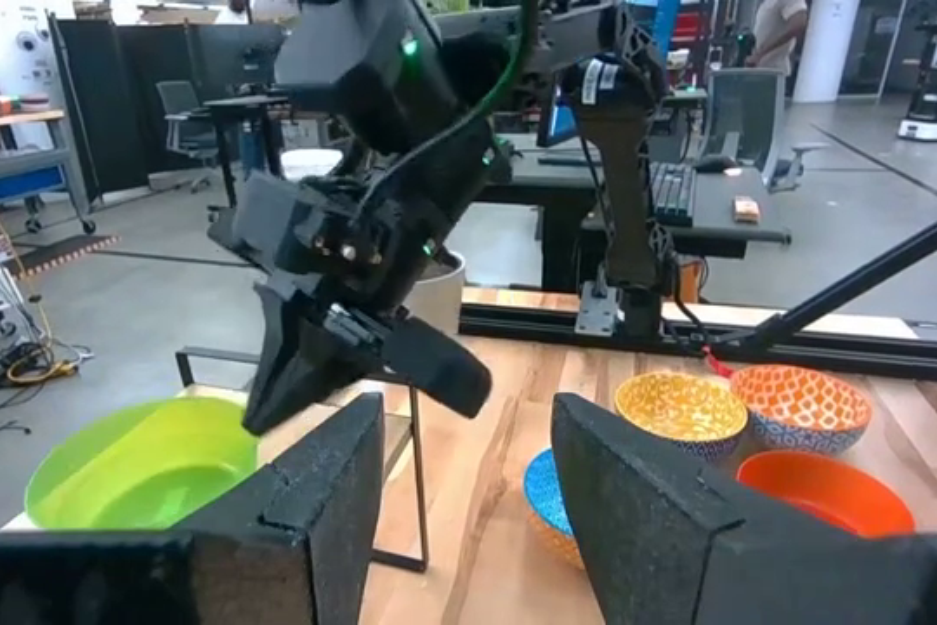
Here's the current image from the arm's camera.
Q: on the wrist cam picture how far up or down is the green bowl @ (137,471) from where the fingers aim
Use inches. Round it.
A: down by 6 inches
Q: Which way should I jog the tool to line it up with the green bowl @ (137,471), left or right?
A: left
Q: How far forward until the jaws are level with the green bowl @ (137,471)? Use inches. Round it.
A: 8 inches
